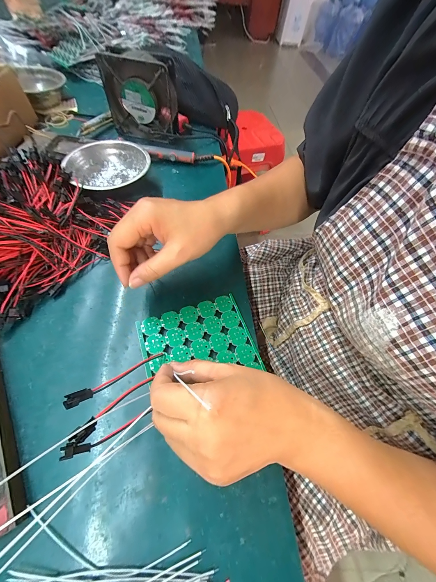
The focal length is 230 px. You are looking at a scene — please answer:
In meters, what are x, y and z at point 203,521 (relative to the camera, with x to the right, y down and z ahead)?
(-0.012, 0.191, 0.194)

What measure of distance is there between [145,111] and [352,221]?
0.417m

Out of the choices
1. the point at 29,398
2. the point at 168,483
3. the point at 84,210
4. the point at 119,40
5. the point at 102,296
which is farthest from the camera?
the point at 119,40

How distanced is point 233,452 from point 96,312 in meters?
0.214

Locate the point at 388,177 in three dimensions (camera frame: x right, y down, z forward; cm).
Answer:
(13.5, -9.0, 18.6)

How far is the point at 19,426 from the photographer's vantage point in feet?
0.711

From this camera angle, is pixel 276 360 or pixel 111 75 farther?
pixel 111 75

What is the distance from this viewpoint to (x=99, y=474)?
8.04 inches

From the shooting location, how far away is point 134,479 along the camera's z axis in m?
0.204

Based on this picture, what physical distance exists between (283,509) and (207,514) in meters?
0.065

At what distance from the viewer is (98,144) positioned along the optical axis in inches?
15.21

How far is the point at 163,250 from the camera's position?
22.7cm

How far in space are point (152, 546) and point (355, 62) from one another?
1.427ft

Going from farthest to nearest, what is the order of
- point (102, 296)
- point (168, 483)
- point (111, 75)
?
point (111, 75)
point (102, 296)
point (168, 483)

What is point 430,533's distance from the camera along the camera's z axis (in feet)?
0.554

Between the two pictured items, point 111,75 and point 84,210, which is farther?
point 111,75

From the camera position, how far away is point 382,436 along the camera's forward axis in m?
0.262

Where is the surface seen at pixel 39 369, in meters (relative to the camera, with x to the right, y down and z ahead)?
(-0.185, 0.082, 0.243)

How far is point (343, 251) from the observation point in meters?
0.223

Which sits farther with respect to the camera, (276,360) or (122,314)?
(276,360)

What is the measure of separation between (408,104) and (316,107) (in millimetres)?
136

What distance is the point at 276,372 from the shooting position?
13.33 inches

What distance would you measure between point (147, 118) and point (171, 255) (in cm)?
35.8
